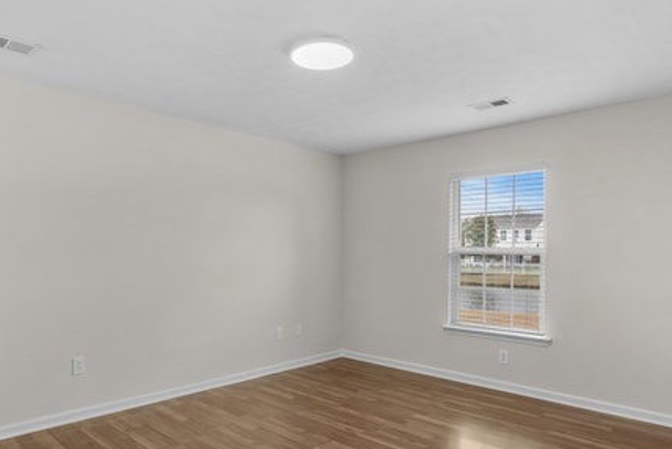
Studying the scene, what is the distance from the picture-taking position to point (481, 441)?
328cm

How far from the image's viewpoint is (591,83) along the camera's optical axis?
3.60 metres

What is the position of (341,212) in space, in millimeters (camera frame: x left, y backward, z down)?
(-45, -5925, -135)

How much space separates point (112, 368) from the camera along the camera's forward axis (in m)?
3.63

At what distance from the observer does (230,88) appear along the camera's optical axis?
138 inches

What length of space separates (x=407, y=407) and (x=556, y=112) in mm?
2784

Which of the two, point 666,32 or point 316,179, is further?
point 316,179

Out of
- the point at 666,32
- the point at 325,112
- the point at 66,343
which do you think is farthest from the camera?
the point at 325,112

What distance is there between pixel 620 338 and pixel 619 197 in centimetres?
113

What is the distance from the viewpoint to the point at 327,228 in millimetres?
5745

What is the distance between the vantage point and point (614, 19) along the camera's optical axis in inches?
105

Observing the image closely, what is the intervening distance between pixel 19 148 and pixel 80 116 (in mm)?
529

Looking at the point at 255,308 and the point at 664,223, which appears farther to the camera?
the point at 255,308

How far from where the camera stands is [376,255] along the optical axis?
18.3ft

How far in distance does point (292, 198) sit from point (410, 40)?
2.77m

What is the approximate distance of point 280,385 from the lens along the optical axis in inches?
178

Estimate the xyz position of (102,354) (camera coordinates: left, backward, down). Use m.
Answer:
(1.87, -3.57, 1.04)

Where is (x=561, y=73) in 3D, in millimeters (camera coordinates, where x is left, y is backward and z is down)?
(-1469, -3382, -991)

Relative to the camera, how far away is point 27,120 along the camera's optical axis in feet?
10.7

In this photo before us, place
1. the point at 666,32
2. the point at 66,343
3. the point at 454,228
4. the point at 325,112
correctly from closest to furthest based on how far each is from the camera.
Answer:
the point at 666,32 < the point at 66,343 < the point at 325,112 < the point at 454,228

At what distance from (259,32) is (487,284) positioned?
333 cm

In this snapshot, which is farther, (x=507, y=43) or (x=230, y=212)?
(x=230, y=212)

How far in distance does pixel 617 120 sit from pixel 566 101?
468mm
